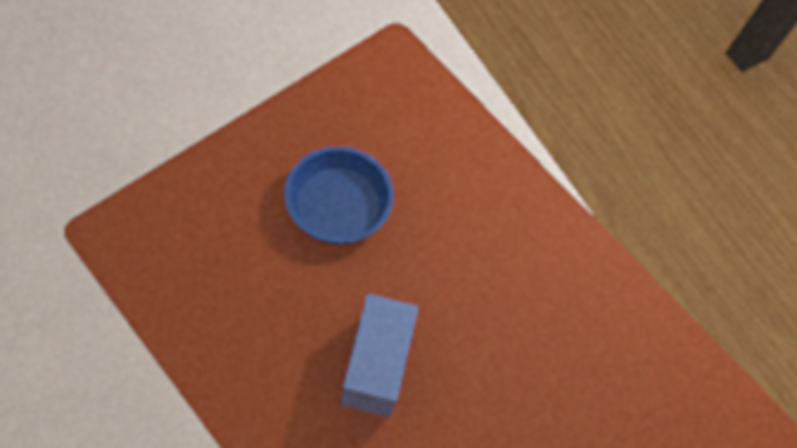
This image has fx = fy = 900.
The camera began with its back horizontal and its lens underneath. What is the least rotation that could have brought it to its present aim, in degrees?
28
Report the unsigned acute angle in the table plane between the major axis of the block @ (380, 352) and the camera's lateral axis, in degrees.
78
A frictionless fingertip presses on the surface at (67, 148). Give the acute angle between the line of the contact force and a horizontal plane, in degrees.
90
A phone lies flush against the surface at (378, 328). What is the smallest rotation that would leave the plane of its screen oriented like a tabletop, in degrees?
0
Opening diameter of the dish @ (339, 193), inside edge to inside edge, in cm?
8.6
